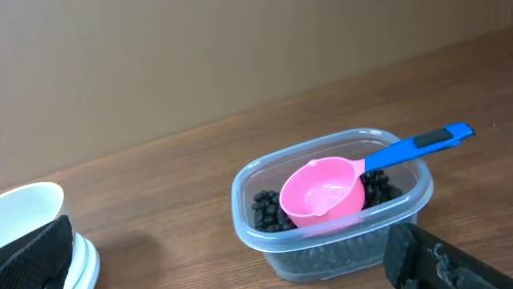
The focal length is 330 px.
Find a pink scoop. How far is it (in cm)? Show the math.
Location: (323, 193)
Opposite edges: (280, 200), (360, 180)
Size in pixels = sqrt((360 - 280)**2 + (200 - 180)**2) = 82 px
Real size ~ 7.4 cm
Depth = focal length * real size / size in pixels = 330 * 7.4 / 82 = 29.8 cm
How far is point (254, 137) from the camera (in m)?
0.53
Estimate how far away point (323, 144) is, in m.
0.33
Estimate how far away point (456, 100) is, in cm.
44.8
